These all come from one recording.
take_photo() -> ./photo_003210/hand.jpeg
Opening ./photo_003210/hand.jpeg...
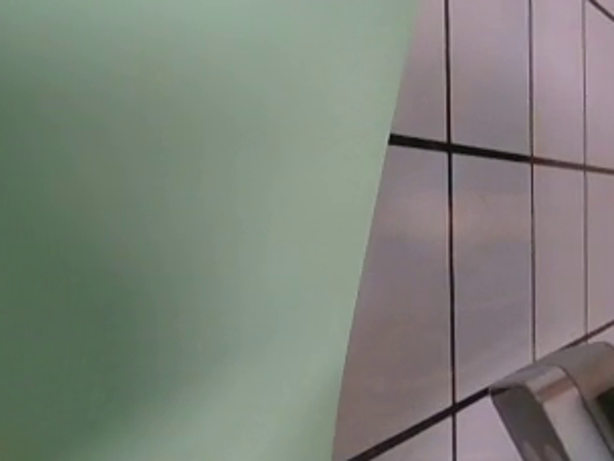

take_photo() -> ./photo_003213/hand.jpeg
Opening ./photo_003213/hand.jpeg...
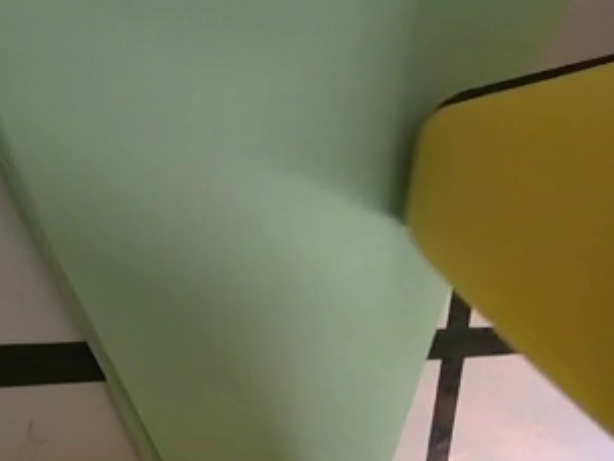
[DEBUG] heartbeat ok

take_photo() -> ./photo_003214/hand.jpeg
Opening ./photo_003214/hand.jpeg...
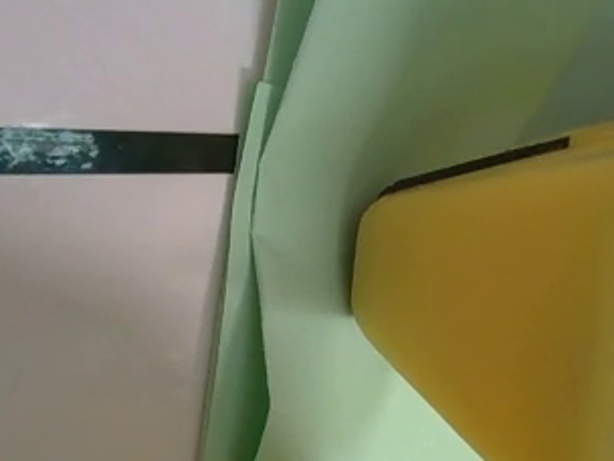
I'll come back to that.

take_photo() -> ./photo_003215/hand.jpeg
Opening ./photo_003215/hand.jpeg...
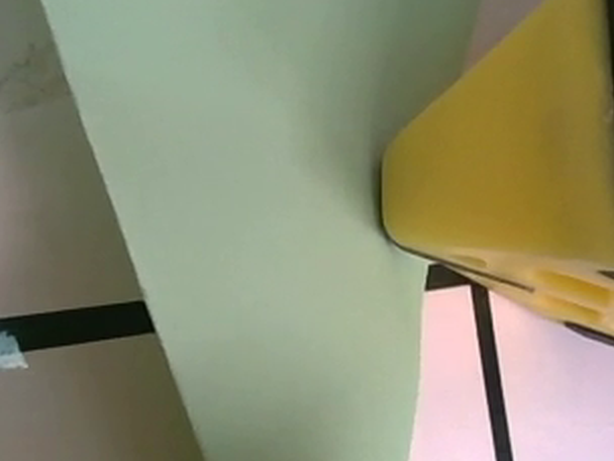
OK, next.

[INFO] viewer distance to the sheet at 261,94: 104 mm.
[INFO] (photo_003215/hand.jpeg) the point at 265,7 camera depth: 108 mm.
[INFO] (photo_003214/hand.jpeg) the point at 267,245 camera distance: 86 mm.
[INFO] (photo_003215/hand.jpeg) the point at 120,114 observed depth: 92 mm.
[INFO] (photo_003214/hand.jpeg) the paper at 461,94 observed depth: 101 mm.
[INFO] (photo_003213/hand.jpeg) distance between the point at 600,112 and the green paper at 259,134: 33 mm.
